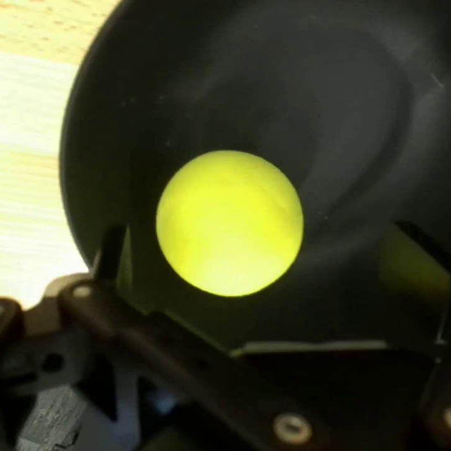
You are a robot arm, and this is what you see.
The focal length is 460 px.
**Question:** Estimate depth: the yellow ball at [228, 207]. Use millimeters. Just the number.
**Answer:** 155

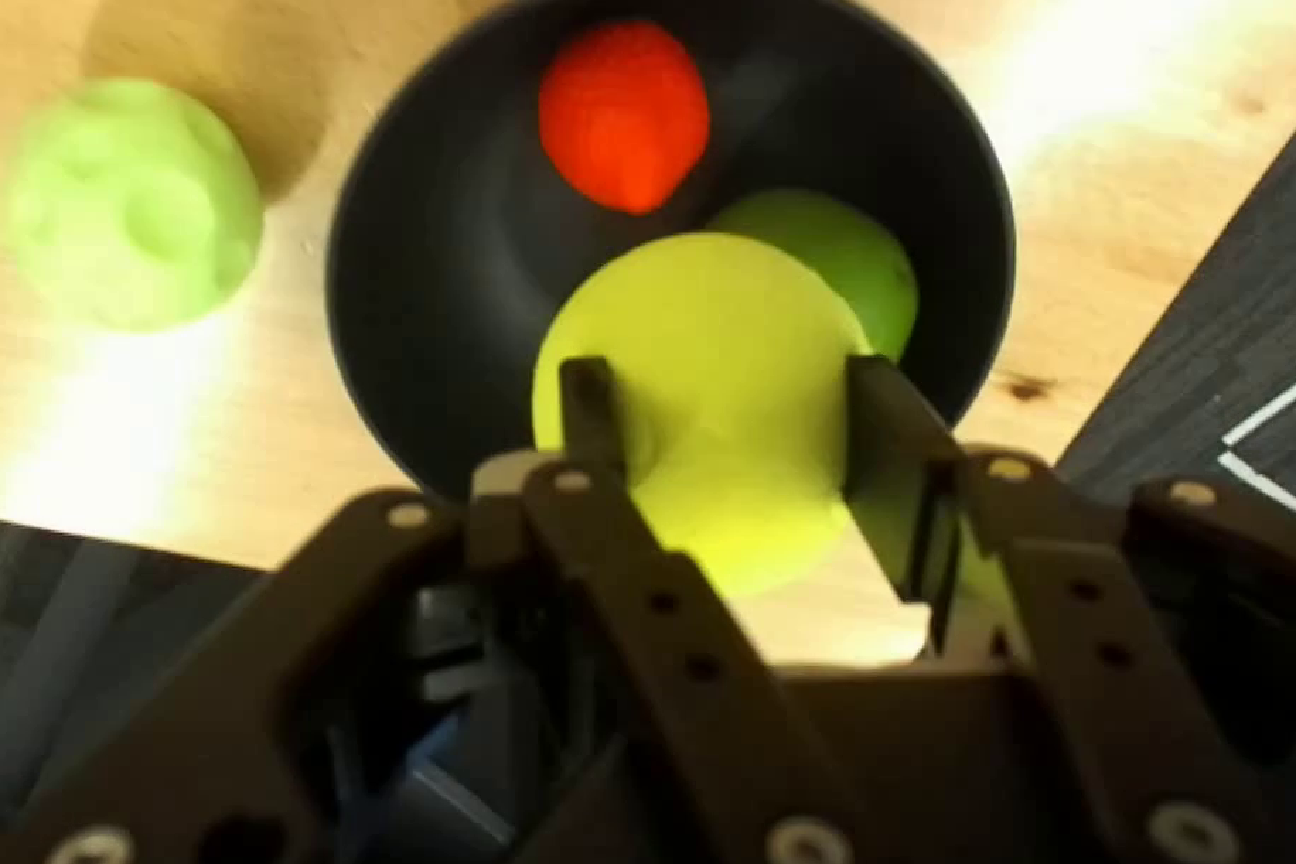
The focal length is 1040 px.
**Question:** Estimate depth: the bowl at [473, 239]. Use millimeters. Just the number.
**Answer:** 307

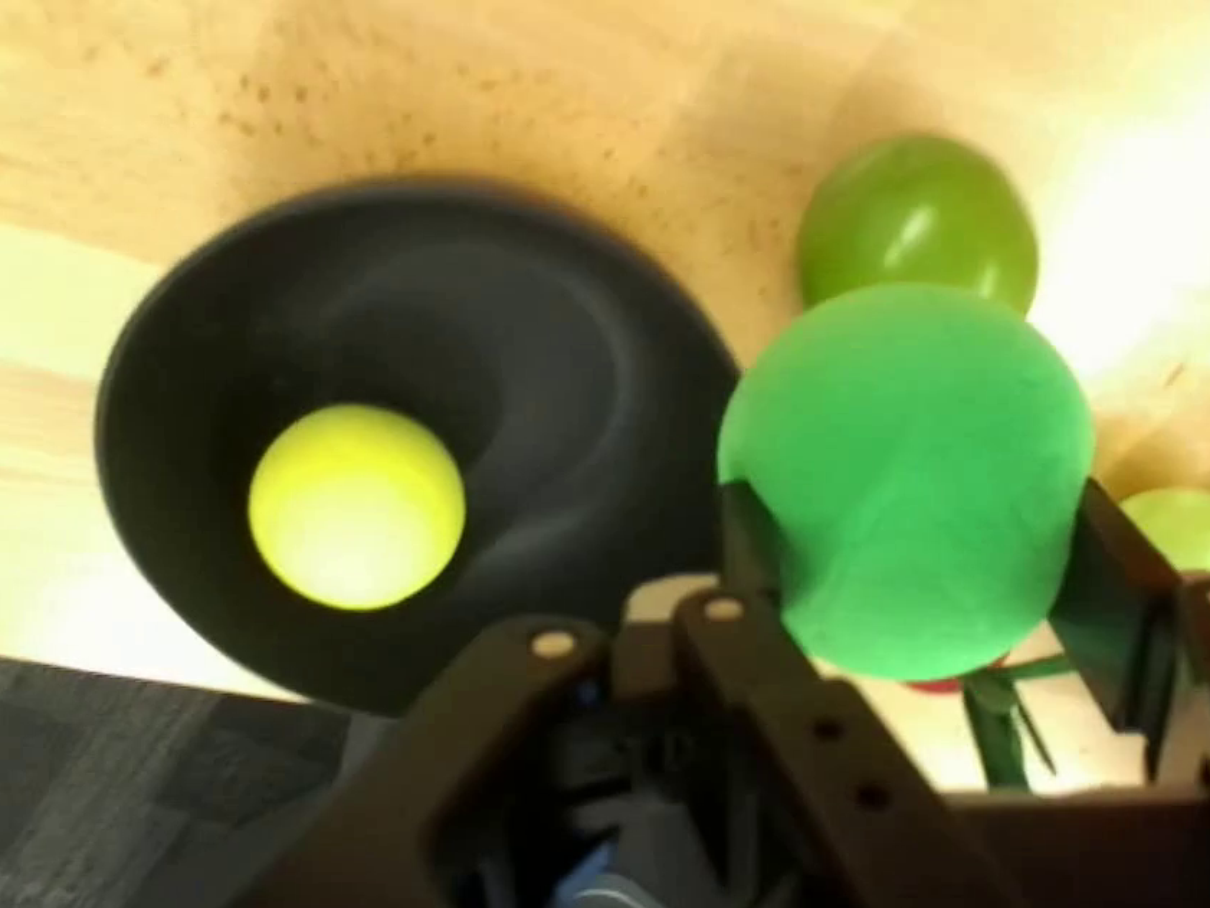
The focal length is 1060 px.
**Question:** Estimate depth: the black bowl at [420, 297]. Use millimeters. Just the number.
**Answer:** 304

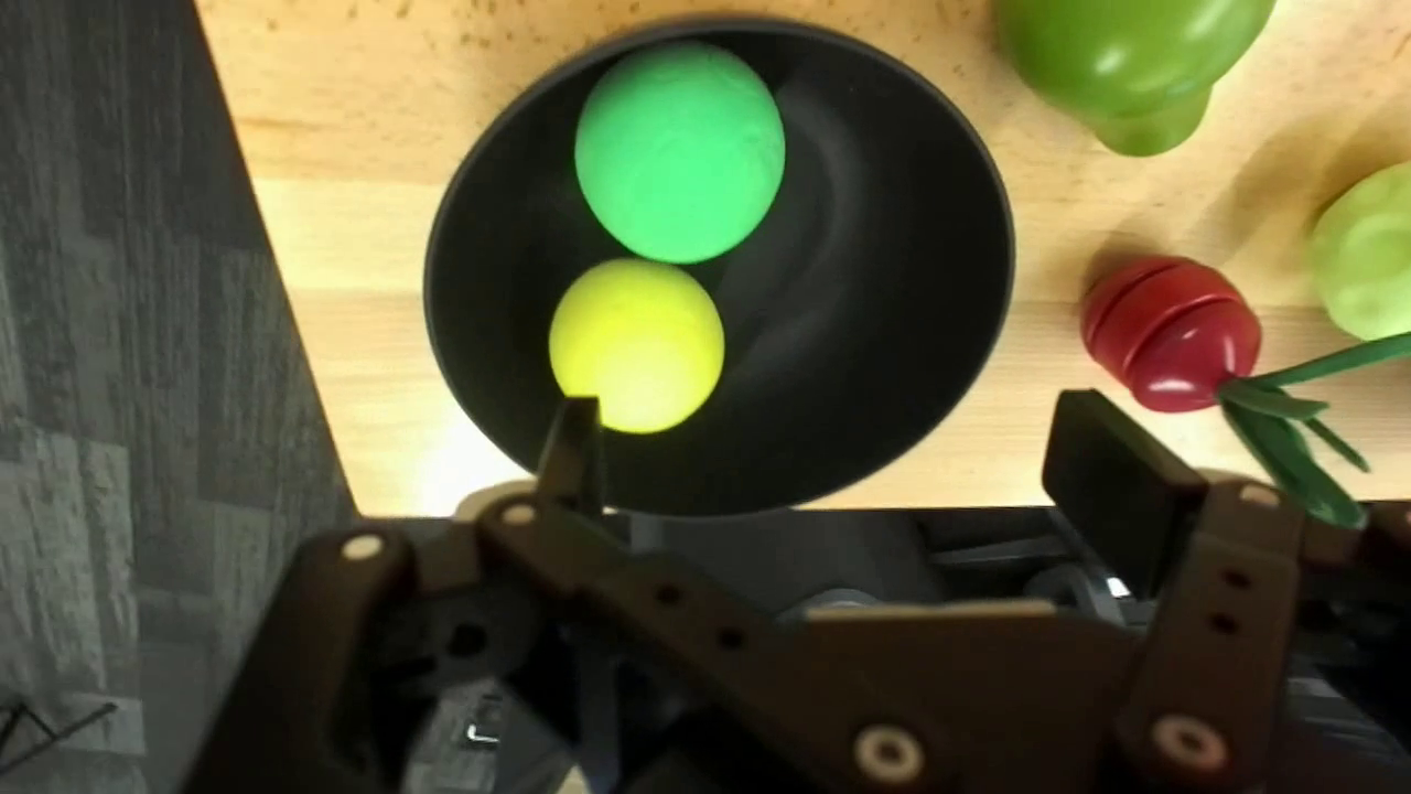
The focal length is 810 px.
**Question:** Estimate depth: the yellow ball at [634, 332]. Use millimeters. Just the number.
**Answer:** 242

